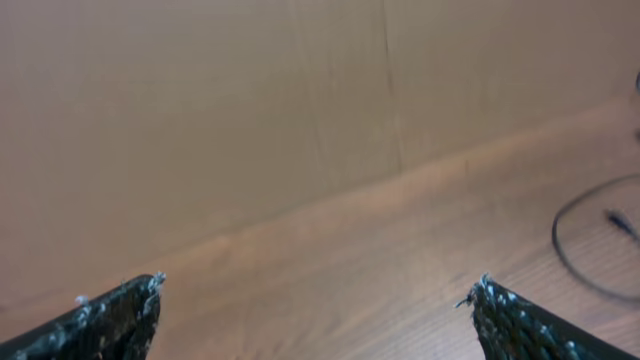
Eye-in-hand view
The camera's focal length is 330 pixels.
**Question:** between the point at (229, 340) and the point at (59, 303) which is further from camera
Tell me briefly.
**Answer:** The point at (59, 303) is further.

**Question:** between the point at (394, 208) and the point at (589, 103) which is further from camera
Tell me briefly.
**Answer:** The point at (589, 103) is further.

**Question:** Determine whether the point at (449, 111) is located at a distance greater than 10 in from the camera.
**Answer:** Yep

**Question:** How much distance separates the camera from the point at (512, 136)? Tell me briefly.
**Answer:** I'd estimate 25.9 in.

